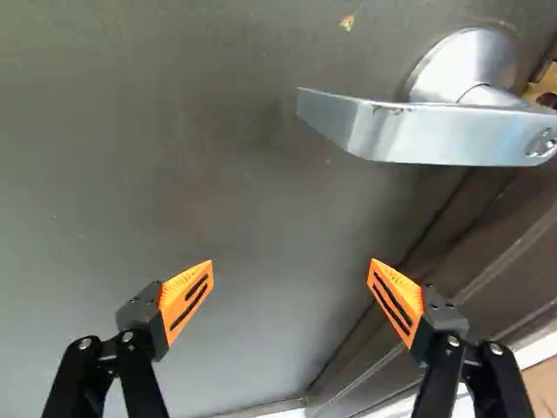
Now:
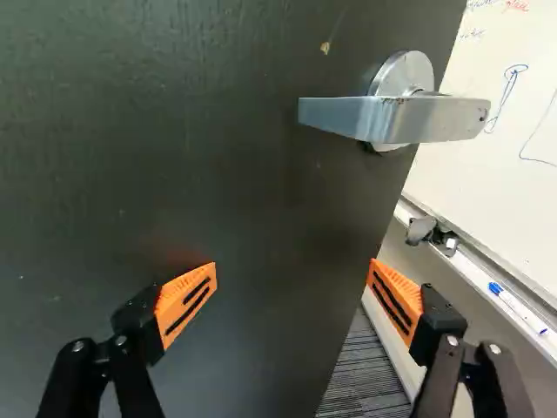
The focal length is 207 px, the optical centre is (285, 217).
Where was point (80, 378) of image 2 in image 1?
on the gripper
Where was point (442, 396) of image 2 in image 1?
on the gripper
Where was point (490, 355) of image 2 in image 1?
on the gripper
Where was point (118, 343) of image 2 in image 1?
on the gripper
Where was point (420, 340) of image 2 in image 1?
on the gripper
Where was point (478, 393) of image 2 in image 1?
on the gripper
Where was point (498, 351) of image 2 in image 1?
on the gripper
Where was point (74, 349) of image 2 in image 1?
on the gripper
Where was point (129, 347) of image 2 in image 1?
on the gripper
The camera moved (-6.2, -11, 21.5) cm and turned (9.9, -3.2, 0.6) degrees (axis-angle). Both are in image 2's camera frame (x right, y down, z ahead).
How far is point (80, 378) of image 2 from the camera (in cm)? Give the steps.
Same point in image 1: it moves with the camera, so can't triangulate
Depth ≈ 8.5 cm
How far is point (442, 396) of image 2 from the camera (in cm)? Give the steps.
Same point in image 1: it moves with the camera, so can't triangulate
Depth ≈ 8.0 cm
